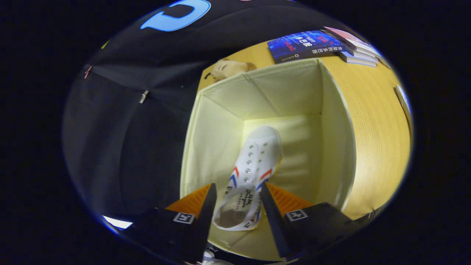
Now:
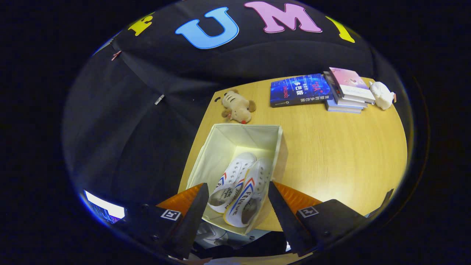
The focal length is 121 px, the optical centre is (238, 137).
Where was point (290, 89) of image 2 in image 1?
[294, 43]
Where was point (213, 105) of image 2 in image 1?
[204, 83]
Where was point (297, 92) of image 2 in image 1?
[304, 44]
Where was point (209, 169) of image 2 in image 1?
[211, 164]
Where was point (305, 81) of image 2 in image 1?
[307, 35]
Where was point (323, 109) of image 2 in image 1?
[342, 61]
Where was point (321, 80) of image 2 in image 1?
[323, 34]
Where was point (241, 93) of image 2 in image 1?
[234, 59]
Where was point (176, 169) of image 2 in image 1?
hidden
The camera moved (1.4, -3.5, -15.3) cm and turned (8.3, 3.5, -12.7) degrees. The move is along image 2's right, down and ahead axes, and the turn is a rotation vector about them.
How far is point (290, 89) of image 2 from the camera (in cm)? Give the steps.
Same point in image 1: (294, 43)
Lens distortion: too large to triangulate
Estimated depth: about 45.1 cm
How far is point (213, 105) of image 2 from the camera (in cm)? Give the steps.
Same point in image 1: (204, 83)
Lens distortion: too large to triangulate
Estimated depth: about 76.5 cm
